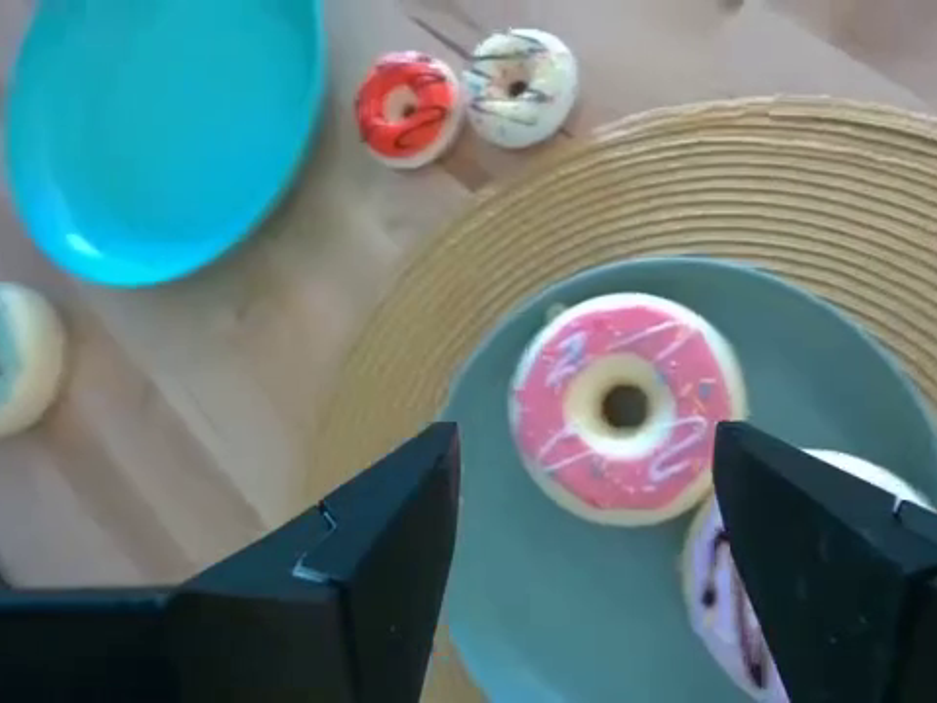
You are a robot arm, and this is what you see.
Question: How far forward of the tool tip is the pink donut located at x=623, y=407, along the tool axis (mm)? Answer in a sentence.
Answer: The axial distance from the jaws to the pink donut located at x=623, y=407 is 110 mm.

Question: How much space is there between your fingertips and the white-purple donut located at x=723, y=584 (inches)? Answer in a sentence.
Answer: Measured from the fingertips, the white-purple donut located at x=723, y=584 is 4.8 in away.

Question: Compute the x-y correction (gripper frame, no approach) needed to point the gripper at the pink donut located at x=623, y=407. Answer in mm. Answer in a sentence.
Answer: To center the pink donut located at x=623, y=407 on the tool axis, the gripper moves 19 mm right and 44 mm down.

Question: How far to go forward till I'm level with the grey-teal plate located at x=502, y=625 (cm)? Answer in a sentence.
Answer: In the pointing direction, the distance still to close between the jaws and the grey-teal plate located at x=502, y=625 is 10.4 cm.

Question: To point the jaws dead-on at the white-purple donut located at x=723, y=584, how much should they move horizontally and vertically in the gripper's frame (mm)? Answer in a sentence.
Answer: To line the gripper up with the white-purple donut located at x=723, y=584 in its own frame, it should move 48 mm right and 87 mm down.

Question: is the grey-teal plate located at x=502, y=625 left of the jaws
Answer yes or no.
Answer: Yes

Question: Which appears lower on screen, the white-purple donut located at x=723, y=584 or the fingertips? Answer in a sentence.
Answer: The white-purple donut located at x=723, y=584 is lower in the image.

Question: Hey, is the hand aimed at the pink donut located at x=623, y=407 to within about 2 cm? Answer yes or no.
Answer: No

